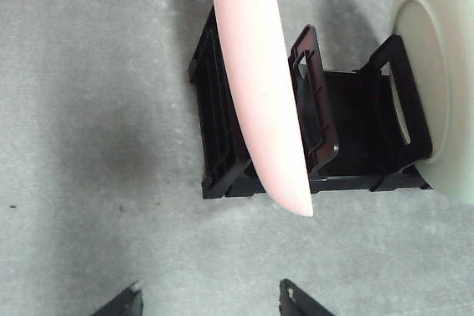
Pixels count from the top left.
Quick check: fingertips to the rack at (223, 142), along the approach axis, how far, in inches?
The rack at (223, 142) is 6.4 in ahead.
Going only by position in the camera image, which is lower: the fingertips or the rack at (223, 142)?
The fingertips are lower in the camera image.
